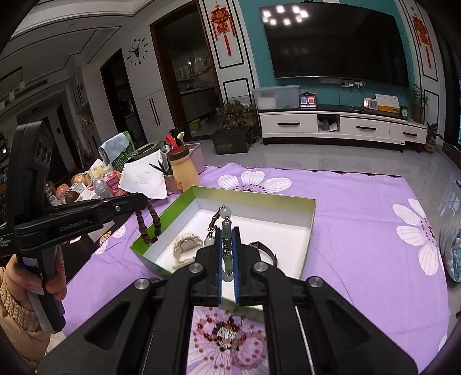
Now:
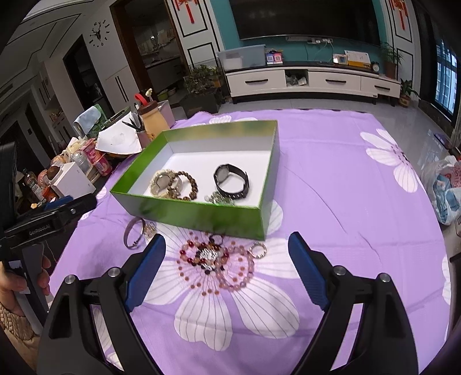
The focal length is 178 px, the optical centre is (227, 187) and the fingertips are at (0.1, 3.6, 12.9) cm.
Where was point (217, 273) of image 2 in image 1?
[231, 353]
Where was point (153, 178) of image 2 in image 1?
[177, 240]
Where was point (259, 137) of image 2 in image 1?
[294, 213]
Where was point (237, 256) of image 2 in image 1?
[254, 340]
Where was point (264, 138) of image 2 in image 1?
[300, 215]
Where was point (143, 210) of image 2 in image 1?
[162, 273]
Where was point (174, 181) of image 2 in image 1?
[199, 244]
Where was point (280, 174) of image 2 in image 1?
[309, 256]
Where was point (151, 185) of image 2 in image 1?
[173, 246]
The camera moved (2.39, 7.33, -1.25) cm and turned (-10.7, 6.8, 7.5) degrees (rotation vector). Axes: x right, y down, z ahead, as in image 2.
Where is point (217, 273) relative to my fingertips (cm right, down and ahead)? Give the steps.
Same point in image 1: (231, 353)
Lens distortion: too large to triangulate
Depth ≈ 20.7 cm
Right of the camera ≈ -1.3 cm
Down from the camera ≈ 10.9 cm
Offset = (right, down, depth) - fingertips = (-1.3, 10.9, 20.7) - (0.1, 3.6, 12.9) = (-1.4, 7.3, 7.8) cm
Would the fingertips close on that exact spot? no
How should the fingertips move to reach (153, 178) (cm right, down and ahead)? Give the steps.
Same point in image 1: (177, 240)
Lens distortion: too large to triangulate
Depth ≈ 33.0 cm
Right of the camera ≈ -14.8 cm
Down from the camera ≈ -1.8 cm
Offset = (right, down, depth) - fingertips = (-14.8, -1.8, 33.0) - (0.1, 3.6, 12.9) = (-14.9, -5.4, 20.1) cm
Would the fingertips close on that exact spot? no
